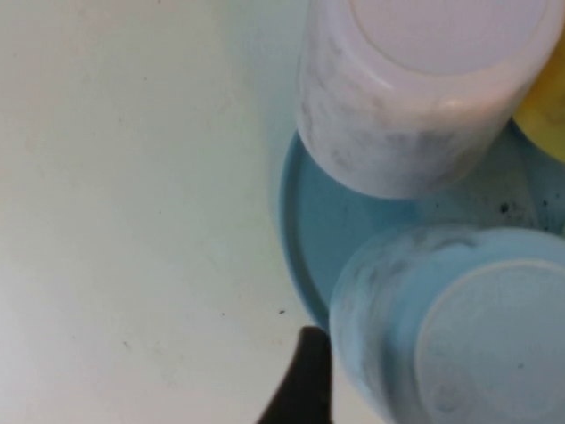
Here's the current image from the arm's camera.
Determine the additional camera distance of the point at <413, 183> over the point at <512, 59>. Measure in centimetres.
About 4.4 cm
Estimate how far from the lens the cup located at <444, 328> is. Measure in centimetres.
About 13.2 cm
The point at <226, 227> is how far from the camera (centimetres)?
About 27.6 cm
